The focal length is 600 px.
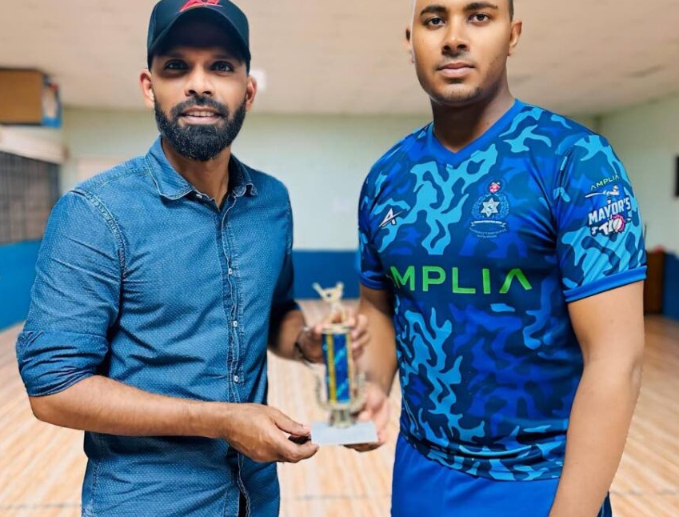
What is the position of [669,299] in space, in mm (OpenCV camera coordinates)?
(4492, 559, 8240)

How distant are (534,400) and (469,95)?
0.56 m

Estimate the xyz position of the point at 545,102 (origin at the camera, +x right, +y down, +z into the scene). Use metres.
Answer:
(2.95, -2.23, 8.62)

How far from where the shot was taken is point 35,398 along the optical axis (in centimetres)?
102

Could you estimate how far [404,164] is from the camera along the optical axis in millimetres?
1218

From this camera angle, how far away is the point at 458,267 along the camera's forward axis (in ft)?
3.58

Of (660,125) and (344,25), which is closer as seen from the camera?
(344,25)

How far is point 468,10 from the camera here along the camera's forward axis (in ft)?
3.53

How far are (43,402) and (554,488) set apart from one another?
0.89 m

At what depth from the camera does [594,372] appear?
3.19 ft

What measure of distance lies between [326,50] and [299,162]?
3884 millimetres

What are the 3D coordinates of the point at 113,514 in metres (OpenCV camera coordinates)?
(-0.42, 0.48, 1.11)

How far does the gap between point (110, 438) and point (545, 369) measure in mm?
811

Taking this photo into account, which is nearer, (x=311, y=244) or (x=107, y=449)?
(x=107, y=449)

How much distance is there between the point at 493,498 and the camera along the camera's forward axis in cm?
108

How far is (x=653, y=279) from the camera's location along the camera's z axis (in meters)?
8.40

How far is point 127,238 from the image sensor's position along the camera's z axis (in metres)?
1.11

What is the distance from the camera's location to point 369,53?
5737 millimetres

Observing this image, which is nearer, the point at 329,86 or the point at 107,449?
the point at 107,449

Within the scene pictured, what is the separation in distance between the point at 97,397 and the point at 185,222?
36 cm

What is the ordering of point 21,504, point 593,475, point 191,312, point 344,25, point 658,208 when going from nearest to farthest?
point 593,475 → point 191,312 → point 21,504 → point 344,25 → point 658,208

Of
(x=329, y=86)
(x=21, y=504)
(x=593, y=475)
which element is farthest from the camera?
(x=329, y=86)

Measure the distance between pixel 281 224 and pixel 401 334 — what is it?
0.38m
